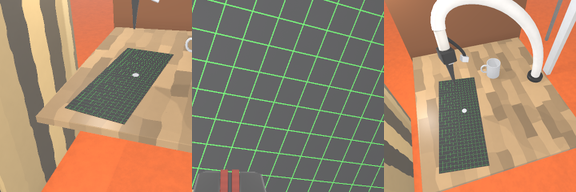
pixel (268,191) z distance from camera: 33.9 centimeters
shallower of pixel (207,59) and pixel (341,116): pixel (207,59)
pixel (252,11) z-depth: 27.8 centimeters
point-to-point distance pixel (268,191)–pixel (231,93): 8.1 centimeters
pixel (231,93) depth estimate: 29.5 centimeters
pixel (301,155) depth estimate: 33.9 centimeters
